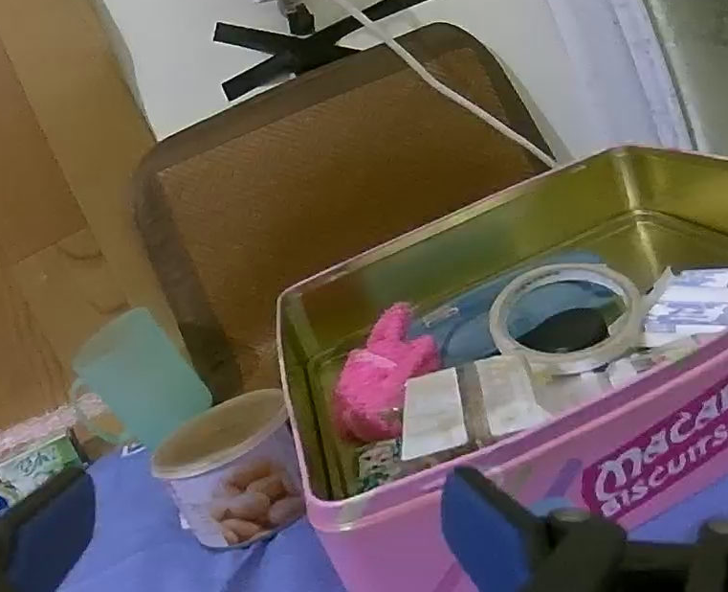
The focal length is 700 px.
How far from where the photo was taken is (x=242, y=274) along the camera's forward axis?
2.039 ft

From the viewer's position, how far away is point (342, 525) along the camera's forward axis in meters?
0.25

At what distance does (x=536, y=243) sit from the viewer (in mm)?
555

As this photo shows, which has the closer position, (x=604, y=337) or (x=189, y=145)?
(x=604, y=337)

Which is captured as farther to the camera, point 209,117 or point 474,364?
point 209,117

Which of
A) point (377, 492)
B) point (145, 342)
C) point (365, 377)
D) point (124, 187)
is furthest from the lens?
point (124, 187)

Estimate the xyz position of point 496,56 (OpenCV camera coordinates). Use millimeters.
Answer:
(135, -233, 669)

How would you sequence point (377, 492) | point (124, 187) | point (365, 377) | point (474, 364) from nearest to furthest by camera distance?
point (377, 492) → point (474, 364) → point (365, 377) → point (124, 187)

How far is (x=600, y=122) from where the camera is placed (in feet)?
2.27

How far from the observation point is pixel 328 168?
618 mm

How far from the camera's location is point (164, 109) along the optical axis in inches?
24.17

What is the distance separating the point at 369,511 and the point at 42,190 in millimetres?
491

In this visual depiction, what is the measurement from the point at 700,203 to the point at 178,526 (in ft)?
1.35

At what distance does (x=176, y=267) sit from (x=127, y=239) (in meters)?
0.06

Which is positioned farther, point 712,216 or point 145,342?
point 145,342

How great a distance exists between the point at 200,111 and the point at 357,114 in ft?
0.47

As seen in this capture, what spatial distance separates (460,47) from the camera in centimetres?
63.6

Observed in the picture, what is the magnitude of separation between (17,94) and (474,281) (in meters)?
0.43

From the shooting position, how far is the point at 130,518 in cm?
44.2

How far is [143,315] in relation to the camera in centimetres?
56.9

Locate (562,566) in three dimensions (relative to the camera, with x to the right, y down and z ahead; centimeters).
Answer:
(2.5, 3.3, 8.1)

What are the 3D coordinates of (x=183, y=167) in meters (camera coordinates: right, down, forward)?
(-0.157, -0.114, 0.604)
